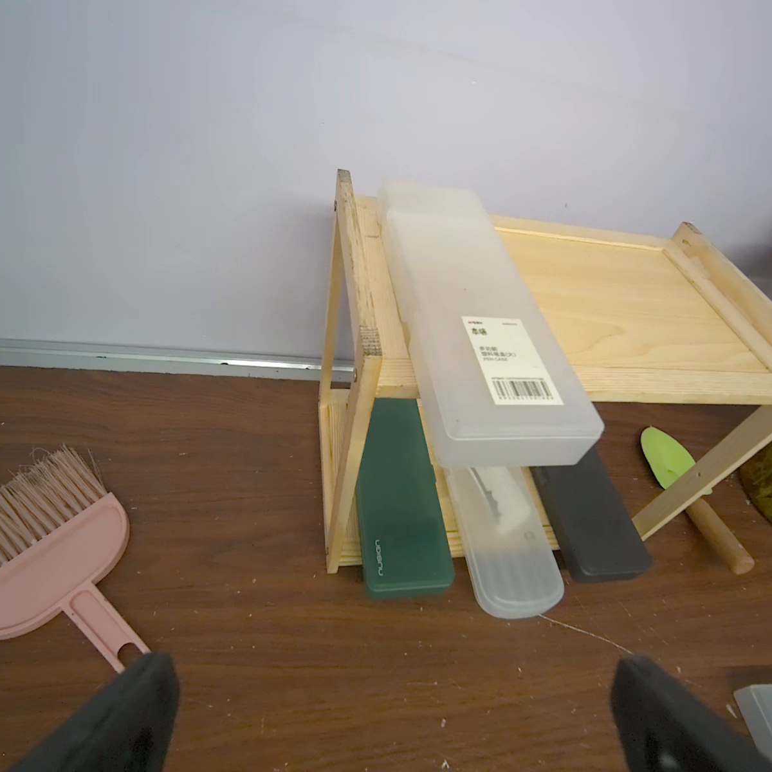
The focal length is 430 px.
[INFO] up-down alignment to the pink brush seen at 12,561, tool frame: 14.7 centimetres down
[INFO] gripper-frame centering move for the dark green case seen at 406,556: 0.8 centimetres to the right and 16.0 centimetres down
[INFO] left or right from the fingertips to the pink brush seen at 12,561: Left
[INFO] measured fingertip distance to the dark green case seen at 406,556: 25.2 centimetres
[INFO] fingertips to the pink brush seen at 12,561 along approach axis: 17.7 centimetres
